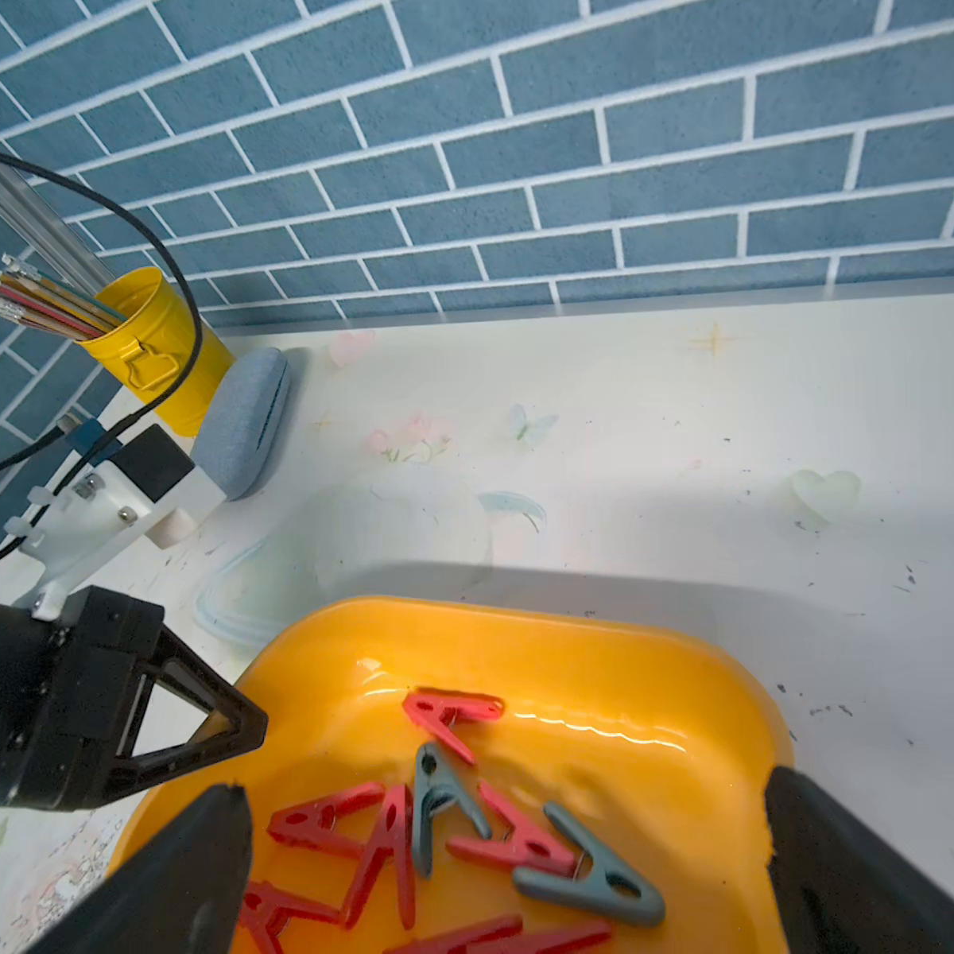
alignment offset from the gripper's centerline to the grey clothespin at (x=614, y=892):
right: 1.9 in, down: 5.7 in
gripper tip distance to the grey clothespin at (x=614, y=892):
6.5 in
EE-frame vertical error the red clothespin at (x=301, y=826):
down: 6.3 in
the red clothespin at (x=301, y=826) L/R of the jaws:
left
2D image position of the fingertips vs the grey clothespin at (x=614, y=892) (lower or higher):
higher
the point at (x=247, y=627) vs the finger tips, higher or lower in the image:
higher
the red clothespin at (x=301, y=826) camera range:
10.2 in
